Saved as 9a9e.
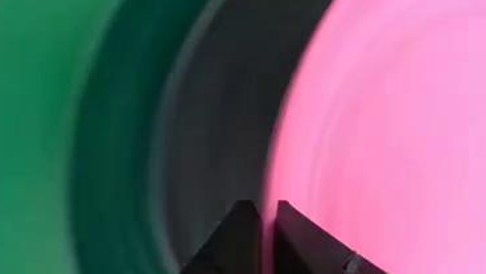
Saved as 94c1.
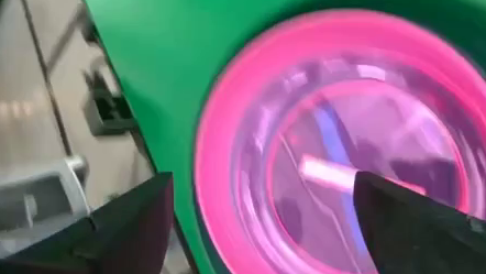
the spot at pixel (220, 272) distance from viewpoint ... 28.3 centimeters.
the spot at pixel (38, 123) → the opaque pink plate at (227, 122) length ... 256.5 centimeters.
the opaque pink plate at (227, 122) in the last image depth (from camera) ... 26.6 centimeters.
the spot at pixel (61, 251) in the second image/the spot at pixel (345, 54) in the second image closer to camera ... The spot at pixel (61, 251) in the second image.
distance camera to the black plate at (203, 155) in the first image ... 15.9 centimeters.
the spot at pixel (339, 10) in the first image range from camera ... 11.5 centimeters.
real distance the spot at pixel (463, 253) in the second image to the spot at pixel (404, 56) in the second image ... 14.8 centimeters.
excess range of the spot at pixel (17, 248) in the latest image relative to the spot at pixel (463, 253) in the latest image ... 90.7 centimeters.
